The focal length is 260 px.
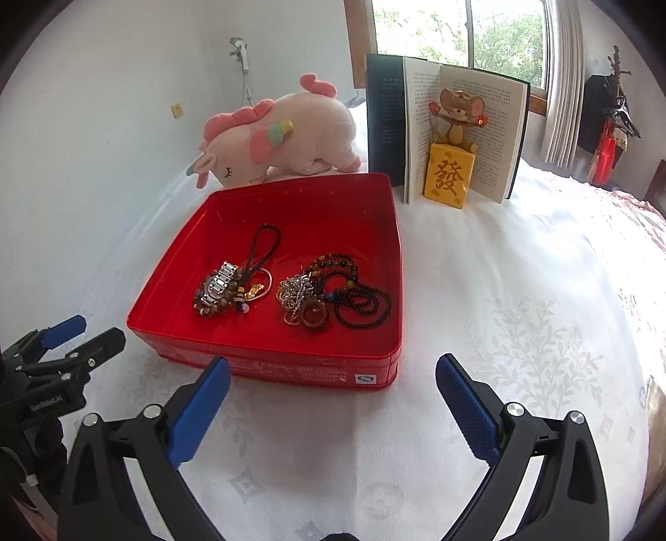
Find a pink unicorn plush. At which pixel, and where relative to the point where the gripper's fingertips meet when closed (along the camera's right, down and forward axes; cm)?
(283, 137), offset (-7.9, -27.3, 23.2)

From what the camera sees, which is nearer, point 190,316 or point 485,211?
point 190,316

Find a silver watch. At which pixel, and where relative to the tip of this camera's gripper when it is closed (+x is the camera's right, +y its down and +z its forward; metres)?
(219,285), offset (-0.125, -0.034, 0.134)

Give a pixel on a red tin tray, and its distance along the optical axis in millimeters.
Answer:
(366,208), 322 millimeters

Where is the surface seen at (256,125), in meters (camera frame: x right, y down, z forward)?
(-0.127, -0.268, 0.359)

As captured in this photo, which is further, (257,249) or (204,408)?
(257,249)

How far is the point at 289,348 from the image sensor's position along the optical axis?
0.230 metres

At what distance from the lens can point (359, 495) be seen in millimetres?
138

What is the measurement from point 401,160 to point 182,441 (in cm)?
40.5

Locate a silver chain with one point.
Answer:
(296,296)

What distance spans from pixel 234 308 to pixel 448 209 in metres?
0.315

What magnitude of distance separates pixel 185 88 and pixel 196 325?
1.645m

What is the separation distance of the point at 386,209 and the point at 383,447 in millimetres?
253

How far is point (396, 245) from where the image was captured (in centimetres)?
21.1

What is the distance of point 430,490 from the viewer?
13.0cm

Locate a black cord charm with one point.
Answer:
(260,250)

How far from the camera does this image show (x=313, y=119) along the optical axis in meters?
0.355

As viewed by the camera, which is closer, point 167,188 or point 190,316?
point 190,316

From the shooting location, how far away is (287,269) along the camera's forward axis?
296 mm

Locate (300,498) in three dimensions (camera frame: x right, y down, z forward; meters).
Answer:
(-0.023, 0.161, 0.140)

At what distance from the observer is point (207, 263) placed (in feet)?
1.064

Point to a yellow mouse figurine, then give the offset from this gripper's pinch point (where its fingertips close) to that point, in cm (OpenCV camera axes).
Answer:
[452,162], offset (16.7, -20.5, 17.0)

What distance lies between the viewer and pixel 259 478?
15.3 cm
